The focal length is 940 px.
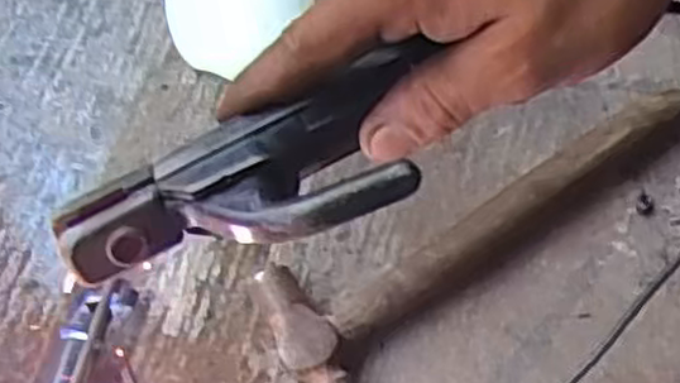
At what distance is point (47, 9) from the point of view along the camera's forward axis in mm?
639

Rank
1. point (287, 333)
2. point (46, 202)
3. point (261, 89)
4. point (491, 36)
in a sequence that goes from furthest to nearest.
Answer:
1. point (46, 202)
2. point (287, 333)
3. point (261, 89)
4. point (491, 36)

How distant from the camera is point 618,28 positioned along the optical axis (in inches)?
11.14

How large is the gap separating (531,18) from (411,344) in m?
0.287

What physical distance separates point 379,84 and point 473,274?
0.255 m

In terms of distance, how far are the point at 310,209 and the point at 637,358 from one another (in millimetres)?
303

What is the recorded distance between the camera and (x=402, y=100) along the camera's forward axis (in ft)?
1.006

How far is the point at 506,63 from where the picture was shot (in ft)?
0.936

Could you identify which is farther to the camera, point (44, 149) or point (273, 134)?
point (44, 149)

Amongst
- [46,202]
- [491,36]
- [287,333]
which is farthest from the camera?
[46,202]

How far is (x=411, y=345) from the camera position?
529 millimetres

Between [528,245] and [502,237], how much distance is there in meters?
0.018

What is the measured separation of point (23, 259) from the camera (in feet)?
1.816

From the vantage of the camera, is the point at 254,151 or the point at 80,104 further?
the point at 80,104

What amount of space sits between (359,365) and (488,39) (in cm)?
27.7

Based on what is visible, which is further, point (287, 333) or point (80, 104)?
point (80, 104)

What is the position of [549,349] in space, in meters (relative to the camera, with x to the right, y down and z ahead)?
(0.117, 0.089, 0.528)

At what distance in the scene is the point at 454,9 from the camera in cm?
28.3

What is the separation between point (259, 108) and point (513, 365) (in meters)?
0.271

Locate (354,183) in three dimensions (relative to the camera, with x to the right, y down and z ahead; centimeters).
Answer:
(0.4, -0.2, 28.9)

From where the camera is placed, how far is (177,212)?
0.315 meters

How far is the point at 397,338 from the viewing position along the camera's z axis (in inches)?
20.84

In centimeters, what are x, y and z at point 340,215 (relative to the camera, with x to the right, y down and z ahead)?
(0.0, 0.7, 29.2)
